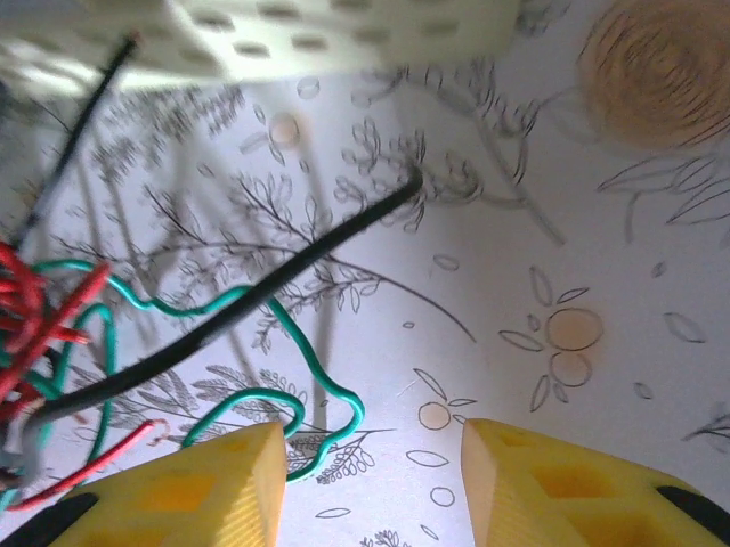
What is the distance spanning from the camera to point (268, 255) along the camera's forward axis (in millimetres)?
130

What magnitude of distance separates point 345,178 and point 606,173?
0.07 meters

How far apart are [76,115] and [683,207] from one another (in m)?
0.18

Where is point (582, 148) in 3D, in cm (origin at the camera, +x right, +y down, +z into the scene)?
(5.2, -3.0, 10.7)

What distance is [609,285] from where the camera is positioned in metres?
0.11

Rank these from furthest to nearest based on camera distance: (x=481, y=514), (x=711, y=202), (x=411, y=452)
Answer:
(x=411, y=452) > (x=711, y=202) > (x=481, y=514)

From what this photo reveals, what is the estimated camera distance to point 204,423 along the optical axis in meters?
0.14

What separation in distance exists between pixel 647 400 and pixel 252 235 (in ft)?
0.37

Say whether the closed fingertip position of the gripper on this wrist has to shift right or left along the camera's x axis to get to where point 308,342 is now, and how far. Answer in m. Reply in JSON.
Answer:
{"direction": "left", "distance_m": 0.018}

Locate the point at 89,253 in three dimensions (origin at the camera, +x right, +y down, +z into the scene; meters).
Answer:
(-0.093, -0.007, 0.147)

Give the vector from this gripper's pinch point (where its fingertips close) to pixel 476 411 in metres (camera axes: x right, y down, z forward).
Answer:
(0.027, 0.001, 0.024)

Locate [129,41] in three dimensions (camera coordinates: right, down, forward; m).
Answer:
(-0.056, -0.055, 0.104)

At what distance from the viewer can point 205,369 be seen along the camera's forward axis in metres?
0.14

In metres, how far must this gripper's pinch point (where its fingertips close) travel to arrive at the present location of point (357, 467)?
0.04

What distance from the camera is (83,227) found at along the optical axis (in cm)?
14.7

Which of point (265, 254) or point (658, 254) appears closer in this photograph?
point (658, 254)

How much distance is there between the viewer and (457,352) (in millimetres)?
118

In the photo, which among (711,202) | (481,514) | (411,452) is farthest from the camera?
(411,452)

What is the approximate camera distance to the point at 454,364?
118 millimetres

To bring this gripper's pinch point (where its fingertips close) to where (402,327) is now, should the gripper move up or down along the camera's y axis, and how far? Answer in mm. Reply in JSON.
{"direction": "up", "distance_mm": 21}

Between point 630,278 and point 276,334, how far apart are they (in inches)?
3.73

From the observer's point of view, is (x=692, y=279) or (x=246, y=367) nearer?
(x=692, y=279)

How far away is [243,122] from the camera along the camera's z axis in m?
0.13

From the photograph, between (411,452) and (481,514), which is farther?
(411,452)

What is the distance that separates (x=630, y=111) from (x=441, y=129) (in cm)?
4.4

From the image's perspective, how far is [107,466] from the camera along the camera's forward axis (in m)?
0.15

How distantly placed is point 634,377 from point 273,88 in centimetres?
12.2
